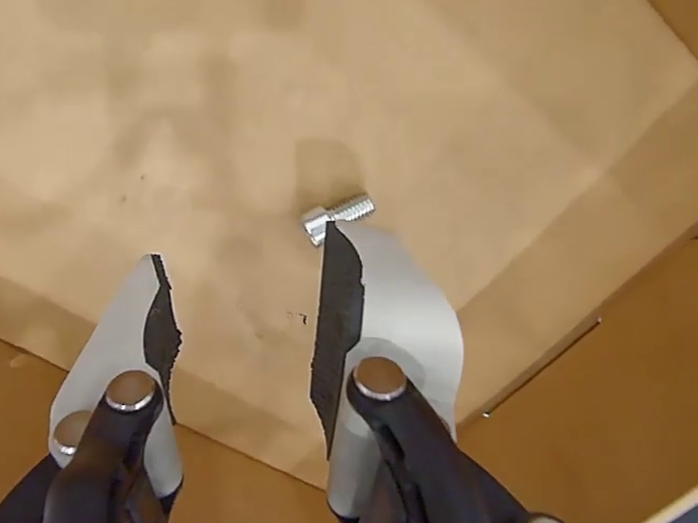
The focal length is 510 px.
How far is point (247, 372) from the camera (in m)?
0.186
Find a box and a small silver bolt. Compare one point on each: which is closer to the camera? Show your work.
Box: at (639, 19), depth ~ 12.9 cm
Small silver bolt: at (361, 206), depth ~ 15.1 cm
Compare the depths: 12.9 < 15.1
Closer to the camera: box
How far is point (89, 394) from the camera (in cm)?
9.0
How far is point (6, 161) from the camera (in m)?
0.148
